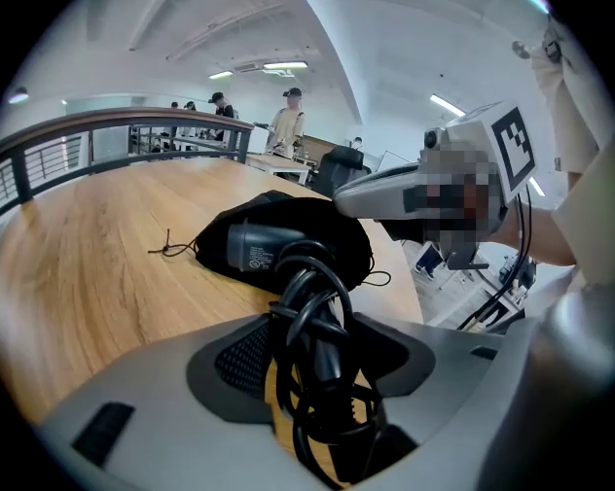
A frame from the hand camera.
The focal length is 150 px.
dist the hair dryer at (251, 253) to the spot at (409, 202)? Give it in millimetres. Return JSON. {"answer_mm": 138}
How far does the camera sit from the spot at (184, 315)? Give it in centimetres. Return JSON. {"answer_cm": 10.4}
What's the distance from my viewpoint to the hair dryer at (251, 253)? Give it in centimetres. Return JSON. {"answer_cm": 13.2}
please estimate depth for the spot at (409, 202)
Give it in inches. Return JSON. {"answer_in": 3.7}
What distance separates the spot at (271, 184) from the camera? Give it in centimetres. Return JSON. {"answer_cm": 51.6}
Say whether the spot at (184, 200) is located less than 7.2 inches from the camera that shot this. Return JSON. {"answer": false}
